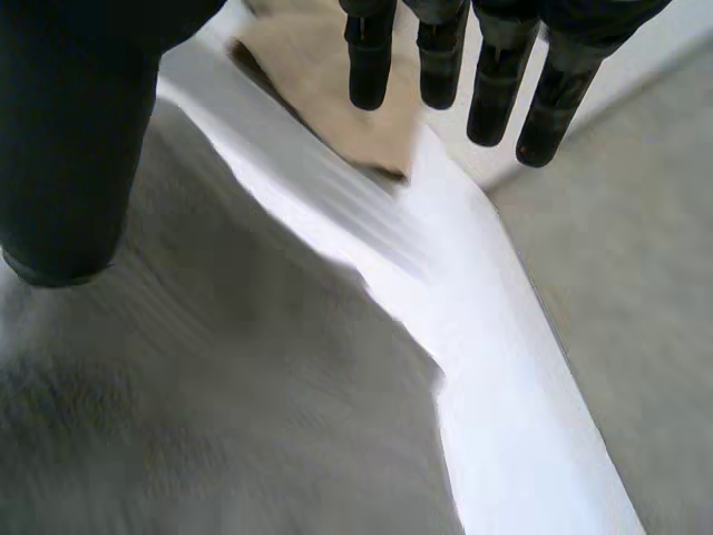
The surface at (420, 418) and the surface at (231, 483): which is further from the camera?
The surface at (420, 418).
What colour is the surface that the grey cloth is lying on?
The grey cloth is lying on a white surface.
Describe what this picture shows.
A blurry close view shows black robot fingers above a white surface with a large grey cloth and a smaller brown or tan piece of material on it.
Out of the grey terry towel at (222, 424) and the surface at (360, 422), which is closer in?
The grey terry towel at (222, 424).
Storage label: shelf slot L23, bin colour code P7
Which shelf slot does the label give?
The label gives shelf slot L23.
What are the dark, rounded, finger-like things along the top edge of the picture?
They are the black fingers of a robot hand.
